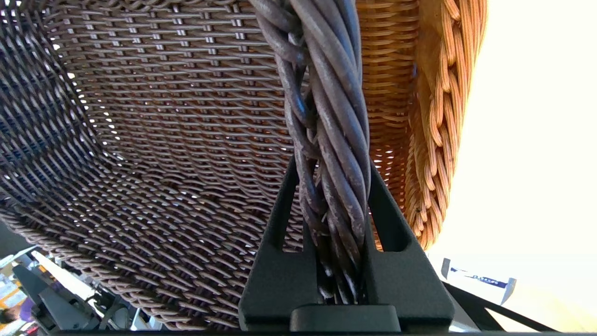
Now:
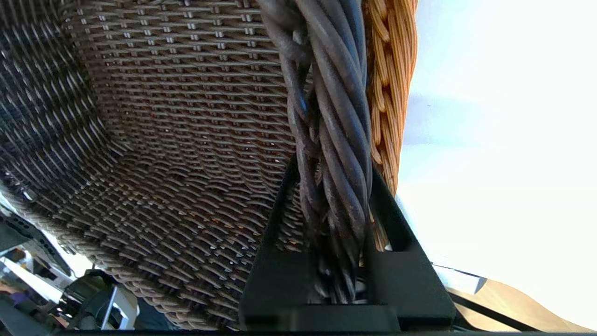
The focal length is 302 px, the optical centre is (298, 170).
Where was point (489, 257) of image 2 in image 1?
[528, 263]
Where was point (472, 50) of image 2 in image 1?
[517, 51]
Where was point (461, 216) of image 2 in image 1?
[499, 220]
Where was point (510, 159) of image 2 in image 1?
[554, 161]
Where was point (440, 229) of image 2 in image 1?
[476, 233]
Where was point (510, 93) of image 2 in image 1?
[557, 94]
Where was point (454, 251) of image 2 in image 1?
[490, 255]
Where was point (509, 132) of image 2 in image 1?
[554, 134]
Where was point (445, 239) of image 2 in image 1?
[481, 242]
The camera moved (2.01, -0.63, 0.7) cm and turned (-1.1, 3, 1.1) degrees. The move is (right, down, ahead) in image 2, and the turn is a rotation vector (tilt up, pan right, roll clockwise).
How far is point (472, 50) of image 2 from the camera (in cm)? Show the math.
Same point in image 1: (517, 51)
Lens distortion: small
Without the rotation = (517, 51) rotated by (1.1, -3, -1.1) degrees = (493, 45)
Shift in x = 493 - 472 = 21 px
Pixels from centre = 493 - 298 = 195 px
Depth = (focal length * move right - pixels from centre * move ahead) / shift = (302 * 2.01 - 195 * 0.7) / 21 = (607.02 - 136.5) / 21 = 470.52 / 21 = 22.4 cm
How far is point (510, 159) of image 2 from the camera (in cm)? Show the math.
Same point in image 1: (554, 161)
Lens distortion: small
Without the rotation = (554, 161) rotated by (1.1, -3, -1.1) degrees = (528, 151)
Shift in x = 528 - 510 = 18 px
Pixels from centre = 528 - 298 = 230 px
Depth = (focal length * move right - pixels from centre * move ahead) / shift = (302 * 2.01 - 230 * 0.7) / 18 = (607.02 - 161) / 18 = 446.02 / 18 = 24.8 cm
